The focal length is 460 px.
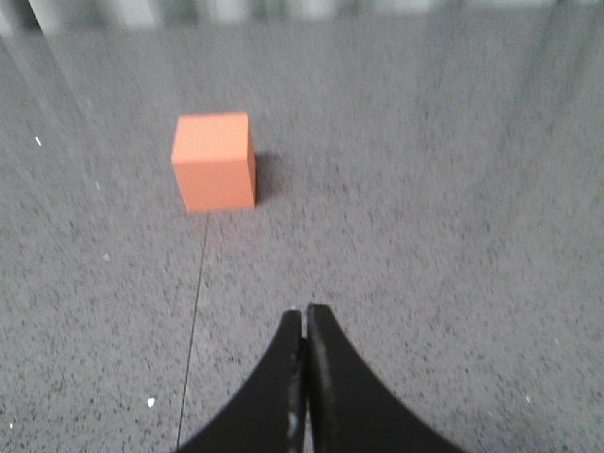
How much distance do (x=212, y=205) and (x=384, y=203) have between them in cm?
15.1

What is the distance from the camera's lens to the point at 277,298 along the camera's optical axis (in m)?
0.351

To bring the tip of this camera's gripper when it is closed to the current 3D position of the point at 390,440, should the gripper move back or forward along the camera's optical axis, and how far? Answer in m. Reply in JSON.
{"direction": "back", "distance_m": 0.054}

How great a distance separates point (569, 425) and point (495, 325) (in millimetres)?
73

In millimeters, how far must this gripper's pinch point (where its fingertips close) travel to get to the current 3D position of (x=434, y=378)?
223

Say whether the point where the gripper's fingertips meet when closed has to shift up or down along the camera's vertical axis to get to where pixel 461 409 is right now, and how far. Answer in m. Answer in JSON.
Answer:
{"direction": "down", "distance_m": 0.090}

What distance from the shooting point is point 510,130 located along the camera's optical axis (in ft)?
1.540

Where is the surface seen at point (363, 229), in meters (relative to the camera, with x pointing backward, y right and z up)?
(-0.392, 0.055, -0.012)

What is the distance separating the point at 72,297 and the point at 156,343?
3.24 inches

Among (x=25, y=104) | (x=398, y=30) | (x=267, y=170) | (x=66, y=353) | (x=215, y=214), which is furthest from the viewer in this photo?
(x=398, y=30)

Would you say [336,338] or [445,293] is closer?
[336,338]

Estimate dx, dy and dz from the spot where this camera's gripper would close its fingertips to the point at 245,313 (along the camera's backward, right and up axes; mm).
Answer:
(-227, -42, -41)

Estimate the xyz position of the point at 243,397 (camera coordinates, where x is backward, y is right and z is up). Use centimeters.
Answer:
(-7.6, -0.9, -3.0)

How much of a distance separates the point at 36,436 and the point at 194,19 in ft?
1.852

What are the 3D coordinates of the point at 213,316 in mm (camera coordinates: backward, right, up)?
(-344, -63, -75)

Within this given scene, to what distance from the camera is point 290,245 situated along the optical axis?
1.260 feet

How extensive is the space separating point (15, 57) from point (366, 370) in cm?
68.4

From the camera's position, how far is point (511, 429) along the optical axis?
285 millimetres

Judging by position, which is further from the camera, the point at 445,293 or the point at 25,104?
the point at 25,104

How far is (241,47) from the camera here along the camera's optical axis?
1.970 ft

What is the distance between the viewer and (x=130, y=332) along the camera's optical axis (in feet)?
1.110

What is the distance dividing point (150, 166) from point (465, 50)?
0.399 metres

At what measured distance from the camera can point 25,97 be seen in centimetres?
54.1

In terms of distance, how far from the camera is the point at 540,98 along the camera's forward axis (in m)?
0.503

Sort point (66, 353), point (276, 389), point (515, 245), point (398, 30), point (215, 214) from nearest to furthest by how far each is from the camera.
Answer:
point (276, 389) < point (66, 353) < point (515, 245) < point (215, 214) < point (398, 30)

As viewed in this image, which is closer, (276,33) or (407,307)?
(407,307)

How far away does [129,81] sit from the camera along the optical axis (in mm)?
556
